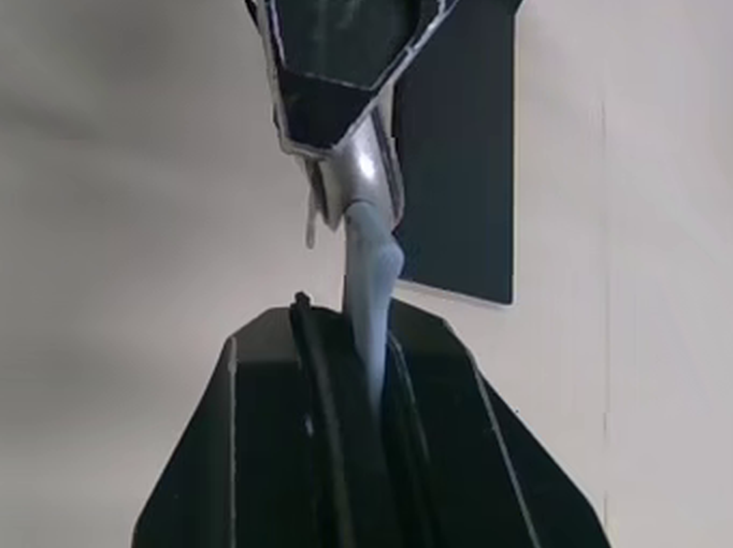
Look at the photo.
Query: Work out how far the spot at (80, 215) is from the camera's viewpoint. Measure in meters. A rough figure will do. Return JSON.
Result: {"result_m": 0.15}
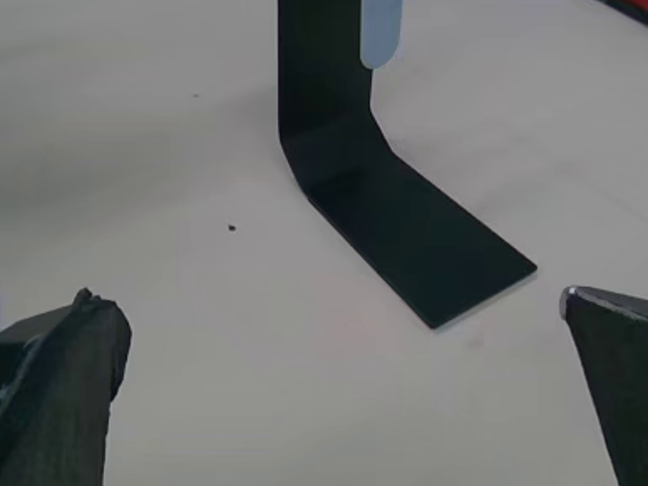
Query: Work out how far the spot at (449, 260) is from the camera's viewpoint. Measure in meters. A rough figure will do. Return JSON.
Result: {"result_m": 0.27}
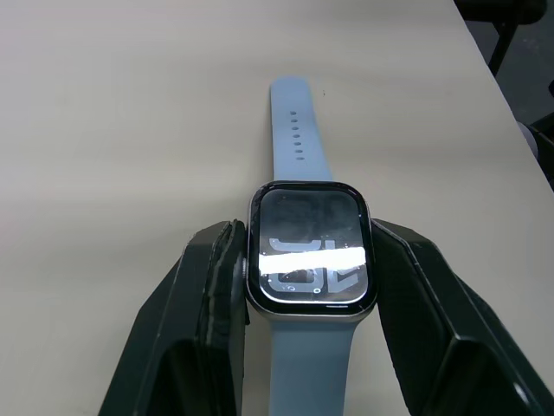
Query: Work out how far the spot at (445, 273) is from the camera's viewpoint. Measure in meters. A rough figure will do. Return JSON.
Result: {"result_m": 0.07}
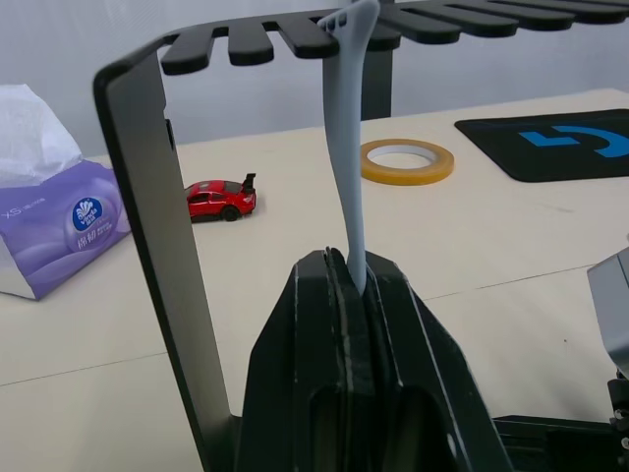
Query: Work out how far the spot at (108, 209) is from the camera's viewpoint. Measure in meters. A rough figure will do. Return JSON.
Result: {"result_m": 0.33}
